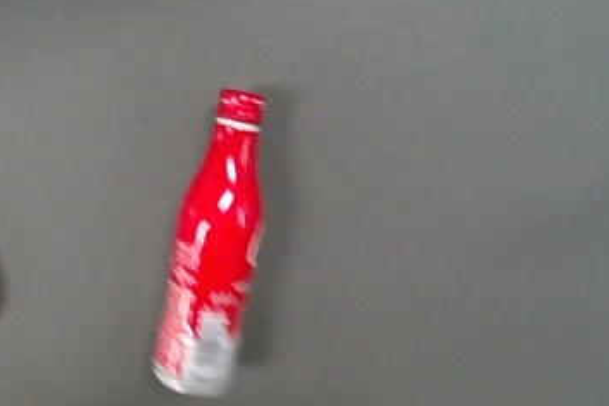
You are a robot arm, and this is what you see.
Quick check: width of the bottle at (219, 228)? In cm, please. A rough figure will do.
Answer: The real-world width of the bottle at (219, 228) is close to 5 centimetres.
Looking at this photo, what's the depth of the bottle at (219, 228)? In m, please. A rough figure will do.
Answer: Relative to the camera, the bottle at (219, 228) sits at a depth of 0.39 metres.
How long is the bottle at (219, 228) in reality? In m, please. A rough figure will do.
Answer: Tip to tip, the bottle at (219, 228) measures about 0.19 metres.
